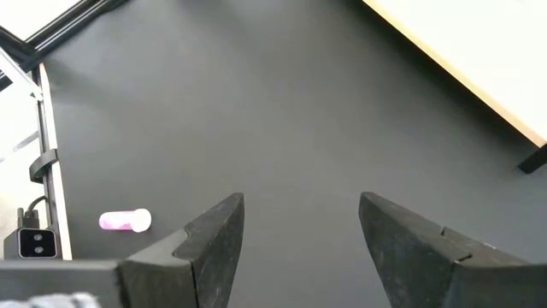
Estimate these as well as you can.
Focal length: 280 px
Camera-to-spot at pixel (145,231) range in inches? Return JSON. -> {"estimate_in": 13.8}
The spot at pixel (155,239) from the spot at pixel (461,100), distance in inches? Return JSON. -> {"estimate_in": 15.4}
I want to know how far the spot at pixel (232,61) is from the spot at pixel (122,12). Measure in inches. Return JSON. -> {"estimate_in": 12.2}
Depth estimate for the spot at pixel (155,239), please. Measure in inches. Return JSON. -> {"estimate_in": 13.6}
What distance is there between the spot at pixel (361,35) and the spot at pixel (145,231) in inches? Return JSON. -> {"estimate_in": 14.9}
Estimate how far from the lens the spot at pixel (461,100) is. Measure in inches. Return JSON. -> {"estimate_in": 11.6}
